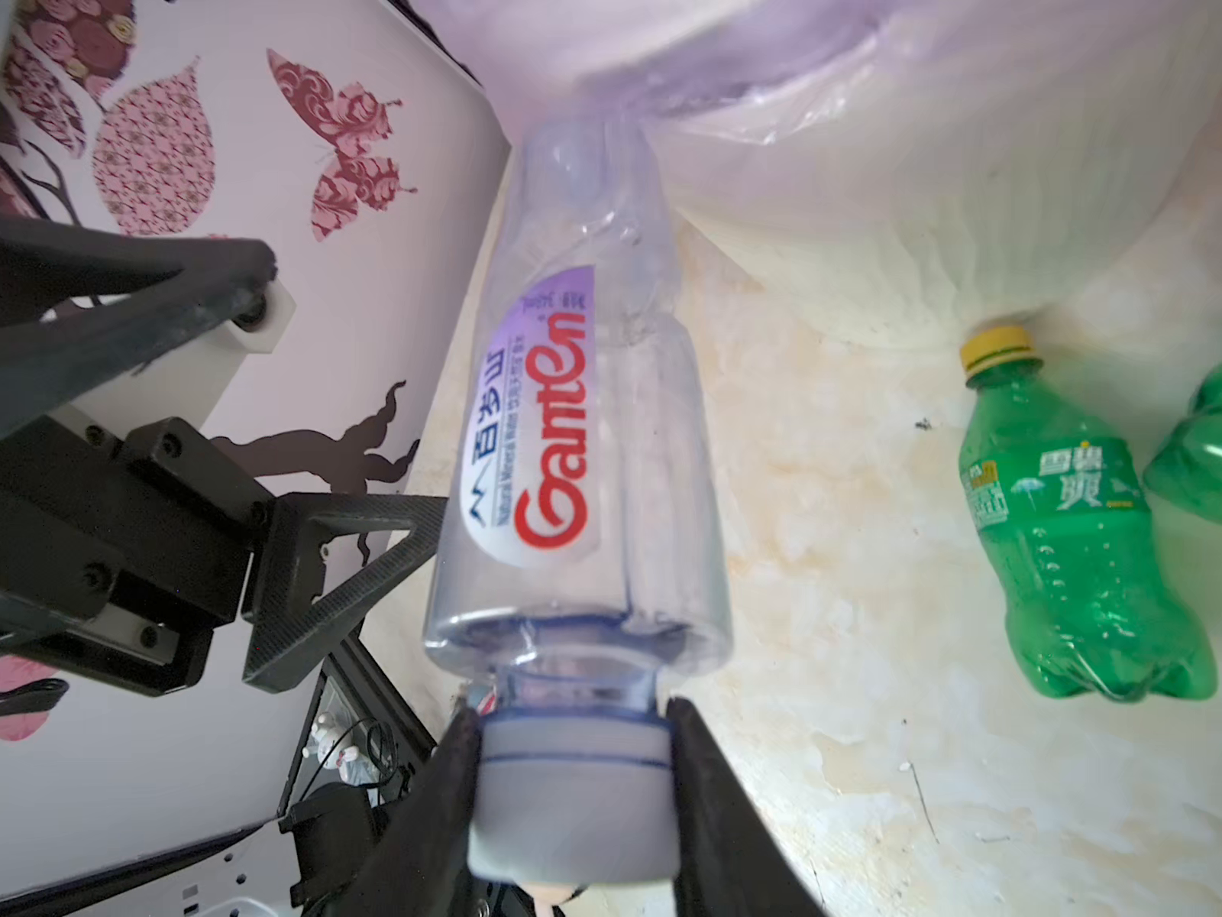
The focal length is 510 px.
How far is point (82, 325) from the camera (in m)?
0.095
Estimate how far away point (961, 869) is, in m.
0.261
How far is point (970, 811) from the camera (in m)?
0.263
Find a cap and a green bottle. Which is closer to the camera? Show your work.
Cap: pixel (573, 794), depth ≈ 7.0 cm
Green bottle: pixel (1102, 632), depth ≈ 20.7 cm
Comparison: 7.0 < 20.7
Answer: cap
